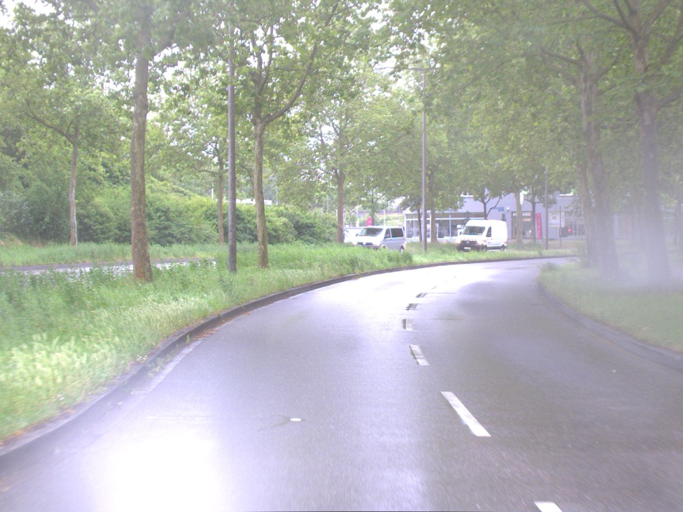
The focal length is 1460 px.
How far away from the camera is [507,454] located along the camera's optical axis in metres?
10.4

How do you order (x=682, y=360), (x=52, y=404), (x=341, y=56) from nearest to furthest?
(x=52, y=404) < (x=682, y=360) < (x=341, y=56)

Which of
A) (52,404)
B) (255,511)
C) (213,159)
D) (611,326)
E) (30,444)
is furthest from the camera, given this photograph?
(213,159)

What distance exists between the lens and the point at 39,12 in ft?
115

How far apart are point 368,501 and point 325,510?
0.45 m

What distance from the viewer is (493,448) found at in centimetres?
1066

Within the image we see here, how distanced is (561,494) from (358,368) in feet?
26.1

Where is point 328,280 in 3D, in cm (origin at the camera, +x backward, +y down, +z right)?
(-3955, 67, -37)

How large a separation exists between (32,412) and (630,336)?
12142 millimetres

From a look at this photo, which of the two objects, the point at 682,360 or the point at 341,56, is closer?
the point at 682,360

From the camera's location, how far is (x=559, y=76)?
46.9 m

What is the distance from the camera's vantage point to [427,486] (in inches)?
350

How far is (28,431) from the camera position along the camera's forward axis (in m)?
8.85

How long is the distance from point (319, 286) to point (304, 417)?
25.5m

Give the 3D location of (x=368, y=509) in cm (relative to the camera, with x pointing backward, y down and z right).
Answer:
(-817, 141, 15)

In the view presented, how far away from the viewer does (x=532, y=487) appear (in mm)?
9012

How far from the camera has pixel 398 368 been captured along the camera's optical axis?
54.7 feet

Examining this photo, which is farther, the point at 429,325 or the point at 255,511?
the point at 429,325

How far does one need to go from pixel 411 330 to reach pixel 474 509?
14118 mm

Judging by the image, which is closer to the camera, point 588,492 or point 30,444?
point 588,492

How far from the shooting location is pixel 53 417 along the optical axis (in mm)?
10420

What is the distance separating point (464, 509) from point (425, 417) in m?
4.07

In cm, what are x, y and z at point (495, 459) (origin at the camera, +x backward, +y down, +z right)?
(-1014, 140, 107)
